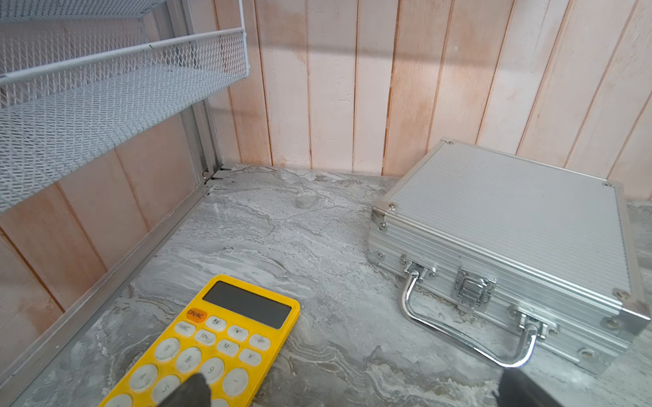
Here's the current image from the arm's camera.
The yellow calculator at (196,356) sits 212 mm from the camera.
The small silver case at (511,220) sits 246 mm from the camera.
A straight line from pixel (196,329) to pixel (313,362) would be 91 mm long.
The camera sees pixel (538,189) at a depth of 284 mm.
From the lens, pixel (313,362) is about 221 mm away.
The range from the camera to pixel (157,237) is 347 mm.
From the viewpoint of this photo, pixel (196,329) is 231 mm away.
